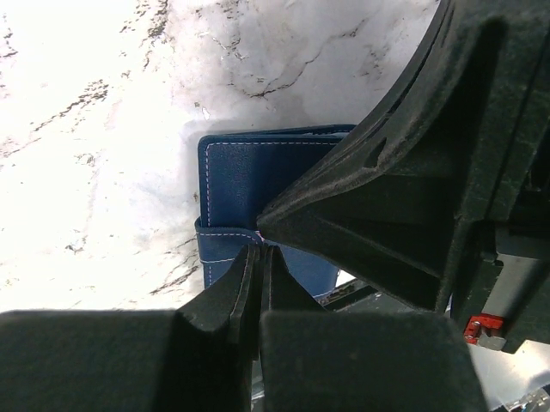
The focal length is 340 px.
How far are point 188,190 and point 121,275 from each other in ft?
0.199

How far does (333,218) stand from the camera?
12.3cm

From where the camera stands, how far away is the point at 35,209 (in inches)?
5.39

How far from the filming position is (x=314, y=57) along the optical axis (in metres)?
0.135

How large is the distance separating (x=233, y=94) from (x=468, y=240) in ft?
0.324

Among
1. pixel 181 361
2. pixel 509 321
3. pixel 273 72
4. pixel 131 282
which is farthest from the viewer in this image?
pixel 131 282

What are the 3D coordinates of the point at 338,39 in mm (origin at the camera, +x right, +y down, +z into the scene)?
(24, -68, 134)

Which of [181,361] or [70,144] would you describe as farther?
[70,144]

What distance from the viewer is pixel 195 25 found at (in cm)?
11.6

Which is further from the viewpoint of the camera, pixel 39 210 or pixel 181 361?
pixel 39 210

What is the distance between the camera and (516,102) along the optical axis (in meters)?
0.055

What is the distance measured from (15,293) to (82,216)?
0.183 feet

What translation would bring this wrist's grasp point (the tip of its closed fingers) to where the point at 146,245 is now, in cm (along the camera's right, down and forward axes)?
(-5.8, -0.1, 1.6)

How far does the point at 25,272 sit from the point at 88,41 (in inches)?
4.29

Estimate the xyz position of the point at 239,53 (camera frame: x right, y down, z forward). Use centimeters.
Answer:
(-1.5, -5.9, 12.6)

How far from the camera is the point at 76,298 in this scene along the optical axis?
0.171 meters

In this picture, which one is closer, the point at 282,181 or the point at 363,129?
the point at 363,129

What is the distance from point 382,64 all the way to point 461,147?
86mm

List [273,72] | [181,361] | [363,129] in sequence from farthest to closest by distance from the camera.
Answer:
[273,72] > [363,129] > [181,361]

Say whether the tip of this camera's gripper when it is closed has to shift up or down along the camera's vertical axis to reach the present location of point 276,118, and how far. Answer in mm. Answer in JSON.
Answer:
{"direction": "up", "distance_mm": 59}

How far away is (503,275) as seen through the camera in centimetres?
8.0

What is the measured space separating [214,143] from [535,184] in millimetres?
101

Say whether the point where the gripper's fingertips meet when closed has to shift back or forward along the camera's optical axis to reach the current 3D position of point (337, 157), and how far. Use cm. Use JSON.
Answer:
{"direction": "back", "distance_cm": 3.6}

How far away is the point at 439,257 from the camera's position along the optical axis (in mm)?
104

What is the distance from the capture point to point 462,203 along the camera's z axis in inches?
2.96

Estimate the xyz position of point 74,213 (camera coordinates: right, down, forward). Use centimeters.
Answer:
(-8.8, 0.1, 14.4)

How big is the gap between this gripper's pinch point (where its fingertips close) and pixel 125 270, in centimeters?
7.5
